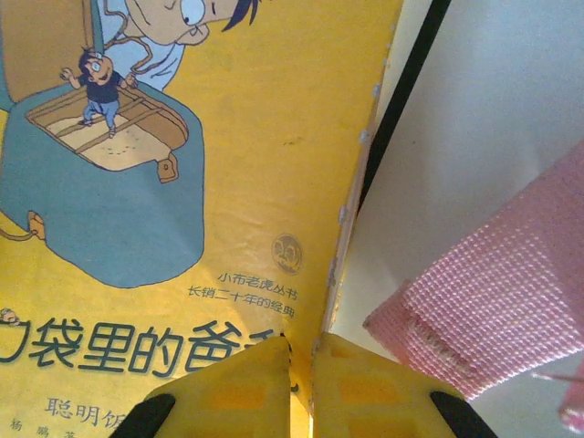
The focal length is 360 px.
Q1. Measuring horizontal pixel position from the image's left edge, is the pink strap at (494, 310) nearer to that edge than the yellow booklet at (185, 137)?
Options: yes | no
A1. no

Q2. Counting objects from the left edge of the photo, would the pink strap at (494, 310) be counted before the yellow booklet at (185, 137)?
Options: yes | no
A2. no

